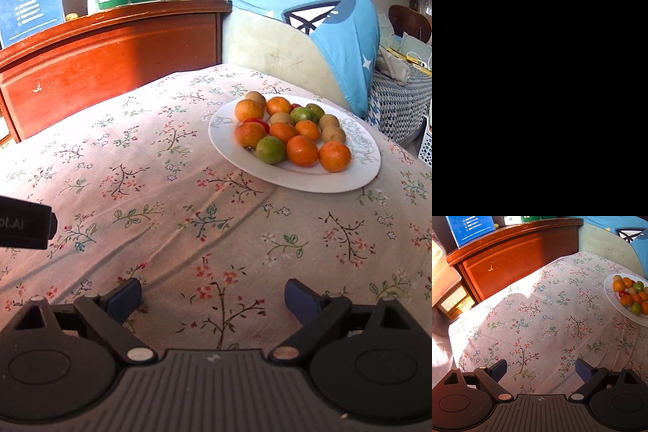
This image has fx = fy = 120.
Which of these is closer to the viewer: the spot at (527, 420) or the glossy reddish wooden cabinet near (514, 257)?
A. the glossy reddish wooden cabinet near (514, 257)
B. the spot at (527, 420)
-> B. the spot at (527, 420)
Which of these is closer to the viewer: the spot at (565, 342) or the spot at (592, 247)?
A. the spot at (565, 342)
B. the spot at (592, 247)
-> A. the spot at (565, 342)
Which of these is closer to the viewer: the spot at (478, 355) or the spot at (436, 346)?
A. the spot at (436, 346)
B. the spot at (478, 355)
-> B. the spot at (478, 355)
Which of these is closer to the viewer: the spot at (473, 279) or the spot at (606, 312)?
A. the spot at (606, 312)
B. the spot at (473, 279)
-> A. the spot at (606, 312)
